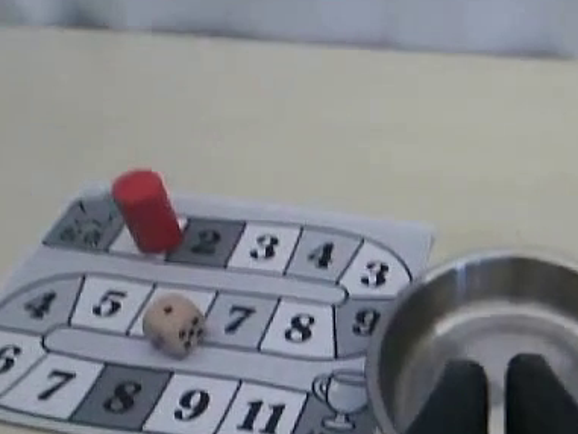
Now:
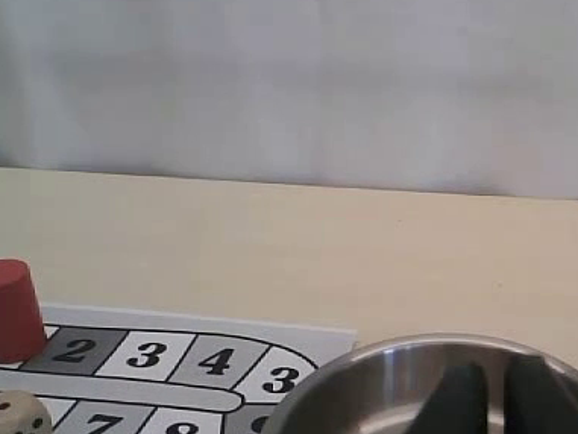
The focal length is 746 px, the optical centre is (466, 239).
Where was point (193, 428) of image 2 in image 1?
[311, 319]
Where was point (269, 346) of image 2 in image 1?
[362, 240]
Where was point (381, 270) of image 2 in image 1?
[452, 154]
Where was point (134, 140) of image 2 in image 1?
[213, 7]
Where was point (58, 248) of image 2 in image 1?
[168, 131]
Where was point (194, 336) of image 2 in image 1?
[300, 229]
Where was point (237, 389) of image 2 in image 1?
[341, 282]
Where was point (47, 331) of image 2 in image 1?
[180, 224]
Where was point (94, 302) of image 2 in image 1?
[211, 192]
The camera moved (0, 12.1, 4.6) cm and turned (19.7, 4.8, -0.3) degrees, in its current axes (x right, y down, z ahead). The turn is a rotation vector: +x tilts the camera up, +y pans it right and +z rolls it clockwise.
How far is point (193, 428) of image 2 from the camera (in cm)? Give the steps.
In image 1: (311, 319)
Lens distortion: small
Corrected for the turn = (311, 319) rotated by (-19.7, -4.8, 0.3) degrees = (222, 604)
Shift in y = 604 - 428 = 176 px
Pixels from centre = 604 - 239 = 365 px
Depth = (focal length × move down - pixels from centre × move ahead) / shift = (746 × 12.1 - 365 × 4.6) / 176 = (9026.6 - 1679) / 176 = 7347.6 / 176 = 41.7 cm
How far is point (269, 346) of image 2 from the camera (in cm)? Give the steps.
In image 1: (362, 240)
Lens distortion: small
Corrected for the turn = (362, 240) rotated by (-19.7, -4.8, 0.3) degrees = (287, 509)
Shift in y = 509 - 346 = 163 px
Pixels from centre = 509 - 239 = 270 px
Depth = (focal length × move down - pixels from centre × move ahead) / shift = (746 × 12.1 - 270 × 4.6) / 163 = (9026.6 - 1242) / 163 = 7784.6 / 163 = 47.8 cm
